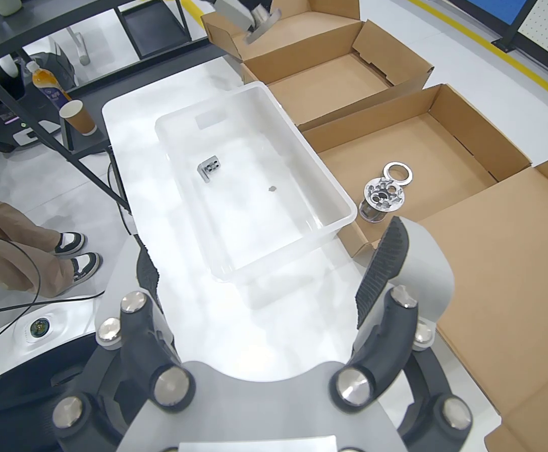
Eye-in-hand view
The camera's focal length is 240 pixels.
Input: What's the distance to the spot at <338, 244> from the camera position in centimeters? Leave out the unit.
Output: 37.7
Input: From where this photo was taken, how far away is the spot at <491, 216> in centimeters? Leave out the unit.
Output: 30.3
Input: Check whether the distance from the camera to the spot at <247, 170> is below 23 centimeters.
Output: no
Input: What's the distance to the spot at <320, 358> from the camera position in centimeters? Leave out the unit.
Output: 32.1
